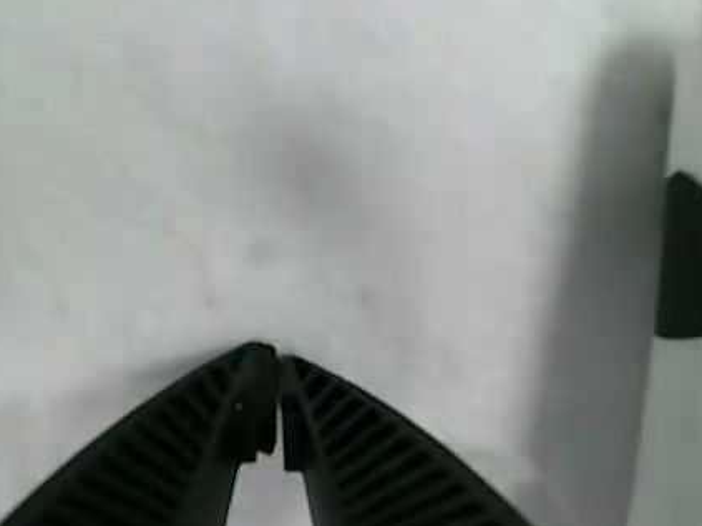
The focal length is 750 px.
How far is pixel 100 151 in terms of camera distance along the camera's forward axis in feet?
0.479

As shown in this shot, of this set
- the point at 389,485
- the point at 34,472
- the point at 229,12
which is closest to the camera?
the point at 389,485

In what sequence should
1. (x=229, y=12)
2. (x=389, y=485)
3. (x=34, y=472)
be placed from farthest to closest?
(x=34, y=472) > (x=229, y=12) > (x=389, y=485)

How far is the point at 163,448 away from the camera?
0.105m

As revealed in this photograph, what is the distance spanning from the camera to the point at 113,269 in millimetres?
154

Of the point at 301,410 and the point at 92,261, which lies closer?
the point at 301,410

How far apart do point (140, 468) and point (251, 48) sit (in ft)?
0.263

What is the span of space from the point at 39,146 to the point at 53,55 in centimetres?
1.8

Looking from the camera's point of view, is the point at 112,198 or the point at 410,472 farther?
the point at 112,198

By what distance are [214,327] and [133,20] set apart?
64mm

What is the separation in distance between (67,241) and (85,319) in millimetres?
18

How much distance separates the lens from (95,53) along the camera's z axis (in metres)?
0.140

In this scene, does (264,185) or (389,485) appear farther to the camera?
(264,185)

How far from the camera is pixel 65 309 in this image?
15.7 centimetres

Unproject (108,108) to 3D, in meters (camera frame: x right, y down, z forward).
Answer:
(-0.047, -0.030, 0.143)

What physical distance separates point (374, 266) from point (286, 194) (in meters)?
0.024

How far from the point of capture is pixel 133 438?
0.105 m

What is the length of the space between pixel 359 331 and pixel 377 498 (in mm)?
67

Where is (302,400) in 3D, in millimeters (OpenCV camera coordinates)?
(-8, 22, 118)

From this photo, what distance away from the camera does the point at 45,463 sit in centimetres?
16.8

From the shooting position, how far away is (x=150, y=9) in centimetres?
13.8

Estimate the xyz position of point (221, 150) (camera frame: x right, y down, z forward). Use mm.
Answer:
(-26, -22, 147)

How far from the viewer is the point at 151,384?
6.43 inches
